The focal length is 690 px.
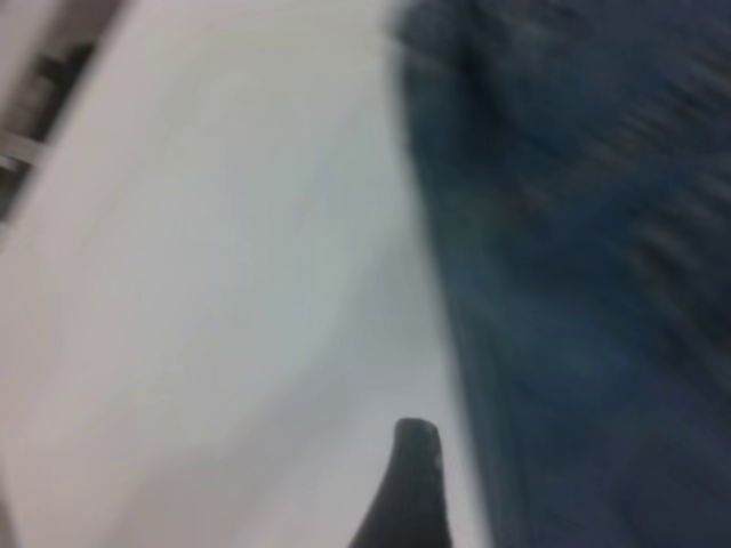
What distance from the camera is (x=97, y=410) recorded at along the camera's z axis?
518mm

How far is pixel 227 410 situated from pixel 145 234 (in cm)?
19.0

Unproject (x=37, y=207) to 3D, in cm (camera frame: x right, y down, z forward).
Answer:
(-33.4, -7.6, 72.8)

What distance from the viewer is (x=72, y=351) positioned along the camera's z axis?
575mm

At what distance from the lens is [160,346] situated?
0.475 metres

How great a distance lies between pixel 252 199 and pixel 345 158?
83 mm

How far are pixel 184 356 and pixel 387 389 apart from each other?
0.182 metres

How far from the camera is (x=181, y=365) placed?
45.2 cm

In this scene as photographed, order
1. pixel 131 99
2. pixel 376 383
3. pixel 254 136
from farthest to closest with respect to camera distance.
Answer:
pixel 131 99 > pixel 254 136 > pixel 376 383

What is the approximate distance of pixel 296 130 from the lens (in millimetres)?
418

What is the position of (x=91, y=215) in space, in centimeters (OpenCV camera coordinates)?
(-23.6, -5.7, 61.8)

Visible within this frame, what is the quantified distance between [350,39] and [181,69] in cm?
20.9

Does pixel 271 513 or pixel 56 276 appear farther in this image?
pixel 56 276

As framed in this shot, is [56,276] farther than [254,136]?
Yes

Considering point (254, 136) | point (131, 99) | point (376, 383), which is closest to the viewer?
point (376, 383)

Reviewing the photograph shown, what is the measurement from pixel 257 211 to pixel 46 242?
351mm

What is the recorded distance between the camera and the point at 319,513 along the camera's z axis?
1.088 feet

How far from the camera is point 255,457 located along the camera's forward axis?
37.6 centimetres

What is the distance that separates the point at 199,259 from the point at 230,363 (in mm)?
87

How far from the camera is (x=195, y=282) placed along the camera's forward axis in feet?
1.517

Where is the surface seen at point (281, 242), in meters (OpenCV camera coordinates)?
(-0.045, -0.022, 0.405)

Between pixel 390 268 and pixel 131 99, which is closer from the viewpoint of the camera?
pixel 390 268

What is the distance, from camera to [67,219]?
65.6 cm
